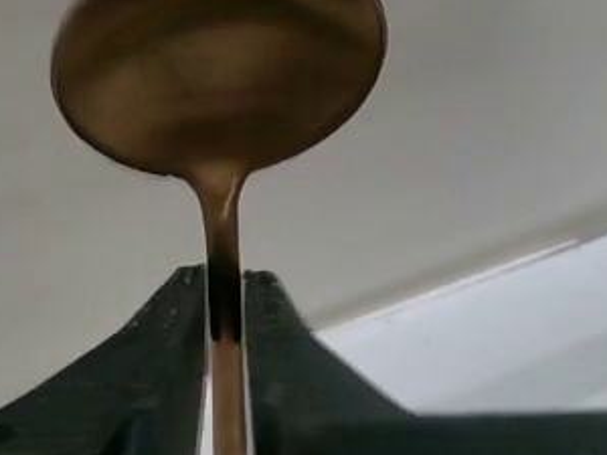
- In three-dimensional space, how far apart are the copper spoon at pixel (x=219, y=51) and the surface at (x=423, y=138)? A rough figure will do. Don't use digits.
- twenty-seven centimetres
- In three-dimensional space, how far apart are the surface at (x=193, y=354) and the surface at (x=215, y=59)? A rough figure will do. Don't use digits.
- five centimetres
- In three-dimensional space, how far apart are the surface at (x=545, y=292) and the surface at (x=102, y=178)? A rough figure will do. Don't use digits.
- twenty-eight centimetres
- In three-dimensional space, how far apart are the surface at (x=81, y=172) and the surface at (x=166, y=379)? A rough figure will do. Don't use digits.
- twenty-three centimetres
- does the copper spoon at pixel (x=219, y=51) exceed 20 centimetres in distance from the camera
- no
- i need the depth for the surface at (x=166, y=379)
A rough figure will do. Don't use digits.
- ten centimetres
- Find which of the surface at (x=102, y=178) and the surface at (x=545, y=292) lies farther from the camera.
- the surface at (x=545, y=292)
